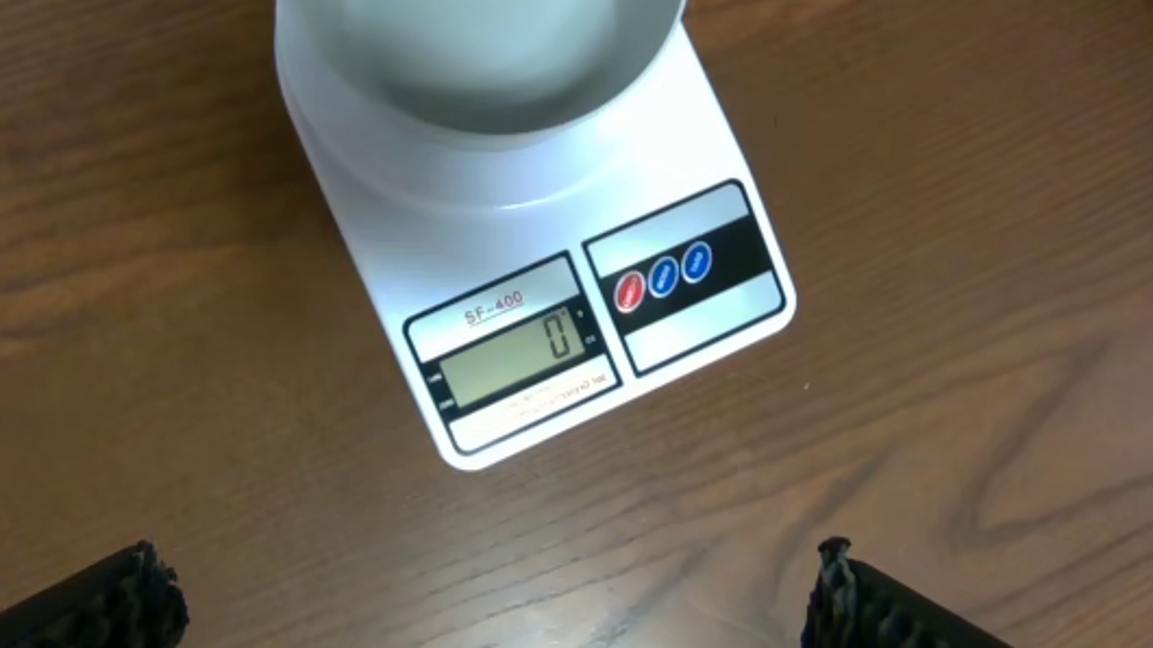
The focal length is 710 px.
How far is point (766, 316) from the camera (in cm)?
27.5
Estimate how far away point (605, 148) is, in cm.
25.8
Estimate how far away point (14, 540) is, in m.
0.260
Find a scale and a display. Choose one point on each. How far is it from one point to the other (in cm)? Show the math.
Scale: at (568, 259), depth: about 26.4 cm
Display: at (540, 344), depth: about 26.4 cm
Difference in the image plane: about 3.3 cm
Depth difference = 26.4 - 26.4 = 0.0 cm
Distance = sqrt(difference in the image plane^2 + depth difference^2) = sqrt(3.3^2 + 0.0^2) = 3.3 cm
